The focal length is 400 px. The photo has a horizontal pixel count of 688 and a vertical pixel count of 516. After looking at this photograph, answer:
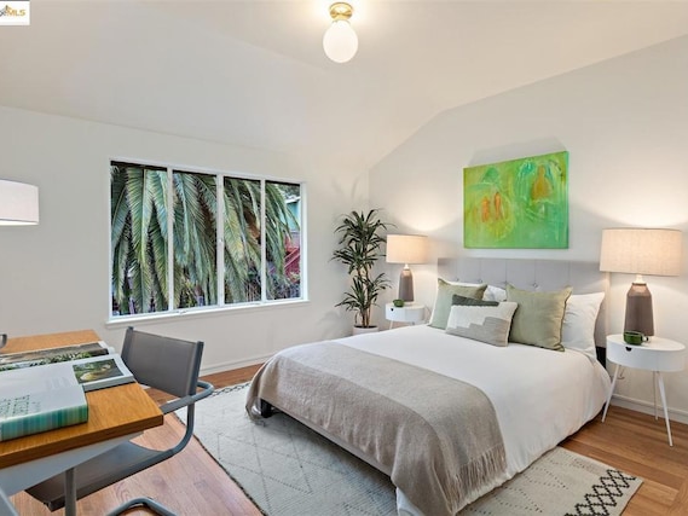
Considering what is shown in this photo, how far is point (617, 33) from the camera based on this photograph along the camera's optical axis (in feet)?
8.95

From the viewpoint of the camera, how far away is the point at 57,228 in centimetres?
305

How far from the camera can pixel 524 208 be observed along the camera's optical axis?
353 centimetres

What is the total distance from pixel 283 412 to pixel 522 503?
1.55 m

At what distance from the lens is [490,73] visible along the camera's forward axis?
3.35 meters

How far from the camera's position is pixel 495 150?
3765 mm

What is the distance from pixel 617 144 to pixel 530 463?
2.40m

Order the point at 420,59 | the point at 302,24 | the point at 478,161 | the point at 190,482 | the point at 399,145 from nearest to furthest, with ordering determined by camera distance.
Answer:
the point at 190,482
the point at 302,24
the point at 420,59
the point at 478,161
the point at 399,145

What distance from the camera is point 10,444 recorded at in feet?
2.80

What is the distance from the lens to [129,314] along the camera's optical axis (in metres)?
3.55

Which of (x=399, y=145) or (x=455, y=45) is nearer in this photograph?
(x=455, y=45)

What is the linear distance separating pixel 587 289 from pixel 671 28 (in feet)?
6.04

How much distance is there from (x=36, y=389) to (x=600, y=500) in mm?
2367

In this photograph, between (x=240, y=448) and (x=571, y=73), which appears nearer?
(x=240, y=448)

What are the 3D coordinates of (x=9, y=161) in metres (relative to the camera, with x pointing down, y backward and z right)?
(-0.69, -2.84, -2.40)

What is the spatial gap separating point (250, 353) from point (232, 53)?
2.78 meters

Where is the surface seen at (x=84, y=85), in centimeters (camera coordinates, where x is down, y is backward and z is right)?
(-124, -285, -187)

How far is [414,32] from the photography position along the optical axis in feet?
9.12

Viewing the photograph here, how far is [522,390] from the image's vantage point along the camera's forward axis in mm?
2156

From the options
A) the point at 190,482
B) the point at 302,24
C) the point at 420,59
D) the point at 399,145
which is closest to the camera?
the point at 190,482

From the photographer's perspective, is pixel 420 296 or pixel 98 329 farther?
pixel 420 296

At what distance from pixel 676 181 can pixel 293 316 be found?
3541mm

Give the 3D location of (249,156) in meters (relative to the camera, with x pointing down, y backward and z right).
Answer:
(-1.05, -4.11, -0.98)
